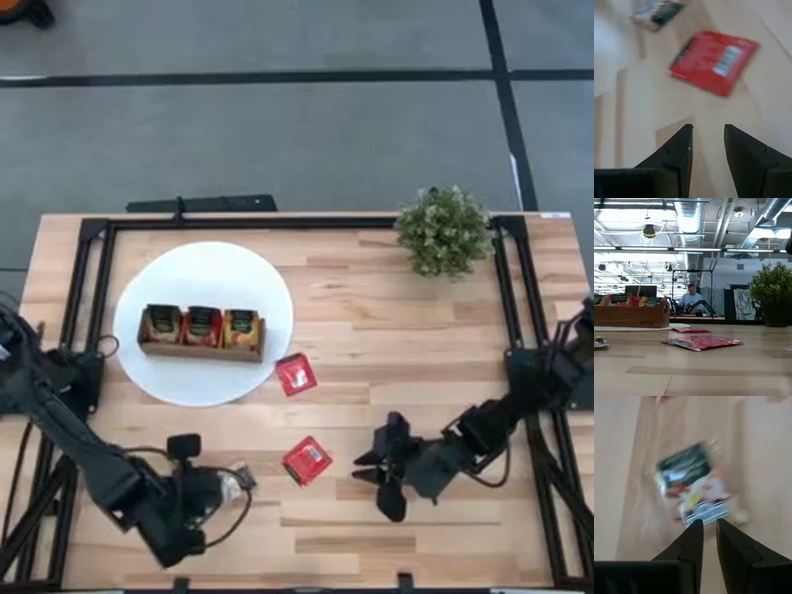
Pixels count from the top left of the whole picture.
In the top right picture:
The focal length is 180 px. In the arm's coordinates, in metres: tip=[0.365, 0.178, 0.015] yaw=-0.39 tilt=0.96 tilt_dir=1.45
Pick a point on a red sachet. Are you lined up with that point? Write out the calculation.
Red sachet: at (714, 56)
Going straight down, the gripper lands at: (719, 145)
Offset right in the picture ≈ 0.002 m
Offset up in the picture ≈ 0.084 m
Picture right, in the arm's axes = (cos(yaw), sin(yaw)) = (cos(-0.39), sin(-0.39)) = (0.925, -0.380)
Picture up, in the arm's axes = (-sin(yaw), cos(yaw)) = (0.380, 0.925)
Move = offset right * picture right + offset up * picture up = 0.002 * (0.925, -0.380) + 0.084 * (0.380, 0.925) = (0.034, 0.077) m
New position = tip + move = (0.365, 0.178) + (0.034, 0.077) = (0.399, 0.255) m
Distance to move = sqrt(0.034^2 + 0.077^2) = 0.084 m
Lined up (within 0.02 m)? 0.084 >= 0.02, so no
